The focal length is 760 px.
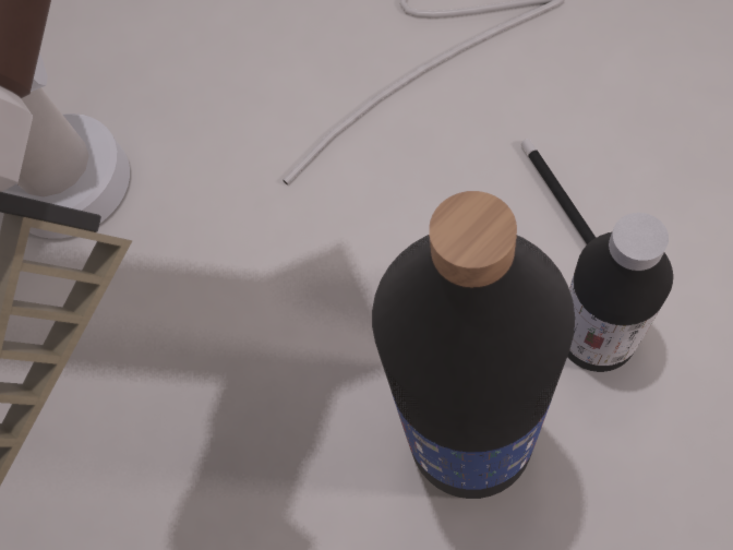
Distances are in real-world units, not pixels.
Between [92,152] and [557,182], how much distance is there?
38.8 cm

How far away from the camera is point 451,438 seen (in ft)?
1.177

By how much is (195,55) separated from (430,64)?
0.737ft

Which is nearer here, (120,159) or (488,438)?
(488,438)

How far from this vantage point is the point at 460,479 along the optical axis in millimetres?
455

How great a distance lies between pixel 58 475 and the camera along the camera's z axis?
563 millimetres

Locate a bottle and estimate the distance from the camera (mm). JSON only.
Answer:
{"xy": [619, 291], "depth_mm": 438}

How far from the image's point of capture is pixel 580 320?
0.486 meters

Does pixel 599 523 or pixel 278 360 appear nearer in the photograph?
pixel 599 523

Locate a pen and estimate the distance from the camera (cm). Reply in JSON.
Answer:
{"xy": [557, 191], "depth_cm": 60.2}

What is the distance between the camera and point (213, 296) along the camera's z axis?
610 mm

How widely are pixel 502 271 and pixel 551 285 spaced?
0.053 metres

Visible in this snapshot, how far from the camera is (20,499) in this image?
55.9 cm

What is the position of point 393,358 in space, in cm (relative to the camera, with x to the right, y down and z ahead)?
(1.1, 3.5, 31.7)

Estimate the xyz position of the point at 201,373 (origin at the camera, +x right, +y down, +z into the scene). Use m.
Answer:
(-0.127, 0.076, 0.583)

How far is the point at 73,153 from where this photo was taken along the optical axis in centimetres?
61.6

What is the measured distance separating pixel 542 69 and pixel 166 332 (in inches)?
15.46

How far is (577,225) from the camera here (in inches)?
23.18
